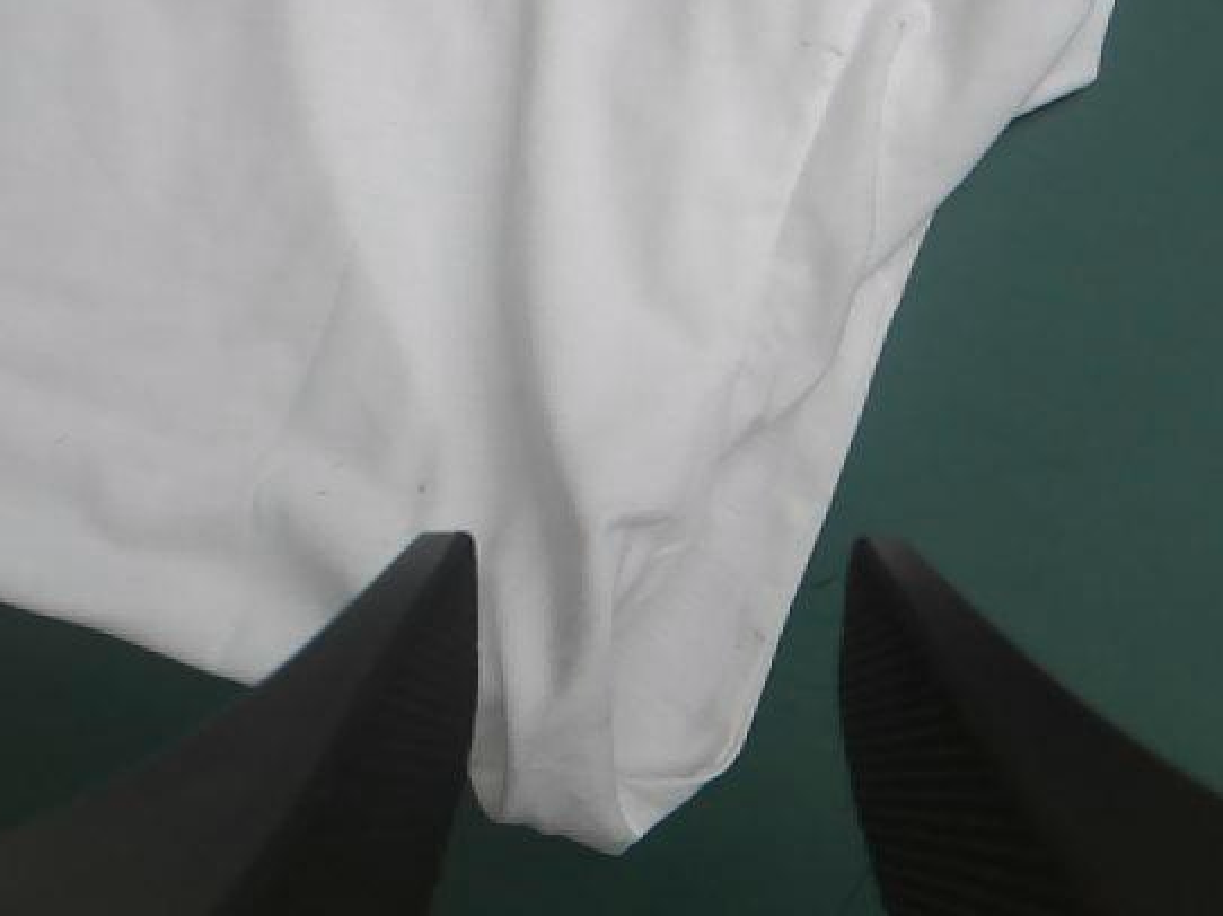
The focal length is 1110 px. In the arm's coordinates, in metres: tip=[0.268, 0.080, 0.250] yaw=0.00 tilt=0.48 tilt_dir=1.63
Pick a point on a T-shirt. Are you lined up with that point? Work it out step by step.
T-shirt: pixel (402, 183)
Where the gripper would land: (668, 527)
Error right in the picture ~ -0.073 m
Error up in the picture ~ 0.087 m
Picture right, in the arm's axes = (cos(yaw), sin(yaw)) = (cos(0.00), sin(0.00)) = (1.000, 0.000)
Picture up, in the arm's axes = (-sin(yaw), cos(yaw)) = (0.000, 1.000)
Move = error right * picture right + error up * picture up = -0.073 * (1.000, 0.000) + 0.087 * (0.000, 1.000) = (-0.073, 0.087) m
Goal = tip + move = (0.268, 0.080) + (-0.073, 0.087) = (0.195, 0.167) m
Length of the move = sqrt((-0.073)**2 + 0.087**2) = 0.114 m
Lined up (within 0.02 m)? 0.114 >= 0.02, so no
